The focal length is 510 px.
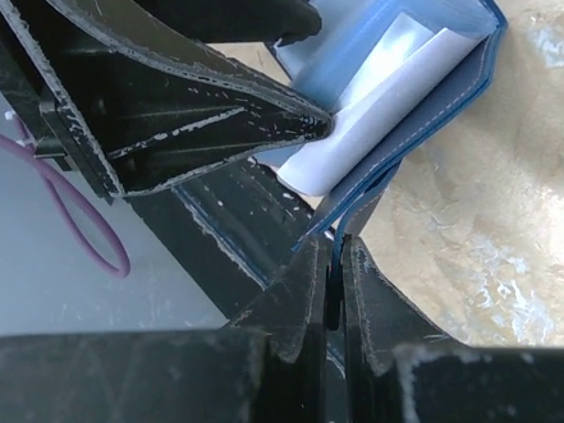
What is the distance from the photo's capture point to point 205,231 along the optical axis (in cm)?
34.1

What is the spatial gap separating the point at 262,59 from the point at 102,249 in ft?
0.781

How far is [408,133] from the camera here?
0.163 meters

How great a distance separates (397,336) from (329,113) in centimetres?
12.5

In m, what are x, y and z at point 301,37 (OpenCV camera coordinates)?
(0.009, -0.077, 0.220)

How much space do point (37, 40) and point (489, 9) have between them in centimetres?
16.3

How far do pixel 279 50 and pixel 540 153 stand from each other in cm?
13.9

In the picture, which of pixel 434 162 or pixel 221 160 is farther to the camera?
pixel 434 162

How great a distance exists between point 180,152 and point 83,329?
369 millimetres

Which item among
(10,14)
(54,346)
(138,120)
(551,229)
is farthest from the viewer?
(551,229)

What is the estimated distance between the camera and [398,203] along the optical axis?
0.250m

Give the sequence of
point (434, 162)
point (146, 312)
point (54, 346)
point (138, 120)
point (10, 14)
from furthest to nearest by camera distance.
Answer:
point (146, 312), point (434, 162), point (138, 120), point (10, 14), point (54, 346)

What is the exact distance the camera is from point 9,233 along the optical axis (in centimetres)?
55.5

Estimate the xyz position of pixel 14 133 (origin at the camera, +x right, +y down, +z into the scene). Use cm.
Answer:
(-24.2, -7.2, 48.2)

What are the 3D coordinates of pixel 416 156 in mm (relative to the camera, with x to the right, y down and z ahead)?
(65, -26, 236)

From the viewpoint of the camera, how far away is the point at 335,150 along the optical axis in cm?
18.2

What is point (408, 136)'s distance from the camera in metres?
0.161

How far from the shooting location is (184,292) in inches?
14.83

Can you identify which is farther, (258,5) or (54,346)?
(258,5)

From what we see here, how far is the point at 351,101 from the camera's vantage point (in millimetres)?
179

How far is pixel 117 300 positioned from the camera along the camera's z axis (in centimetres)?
44.3

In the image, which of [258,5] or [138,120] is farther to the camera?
[258,5]

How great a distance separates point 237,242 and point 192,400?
0.297 meters
